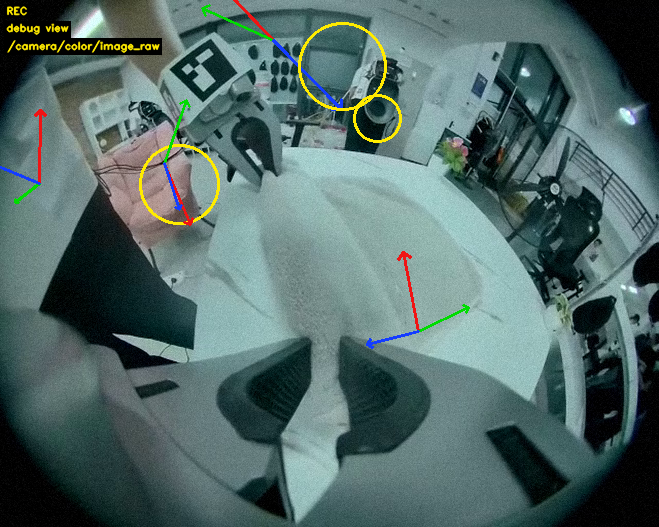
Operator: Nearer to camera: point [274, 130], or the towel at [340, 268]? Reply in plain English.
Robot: That's the towel at [340, 268].
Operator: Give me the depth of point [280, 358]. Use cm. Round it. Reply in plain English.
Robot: It's about 8 centimetres away.
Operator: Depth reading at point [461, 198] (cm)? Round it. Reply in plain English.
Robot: It's roughly 39 centimetres from the lens.
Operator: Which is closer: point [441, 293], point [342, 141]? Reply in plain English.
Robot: Point [441, 293] is nearer the lens.
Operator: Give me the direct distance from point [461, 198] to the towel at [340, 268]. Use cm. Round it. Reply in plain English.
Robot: I'd say 53 centimetres.
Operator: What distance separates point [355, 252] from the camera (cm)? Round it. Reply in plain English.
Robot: It's 16 centimetres away.
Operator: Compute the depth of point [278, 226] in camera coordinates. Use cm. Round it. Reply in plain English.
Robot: It's about 16 centimetres away.
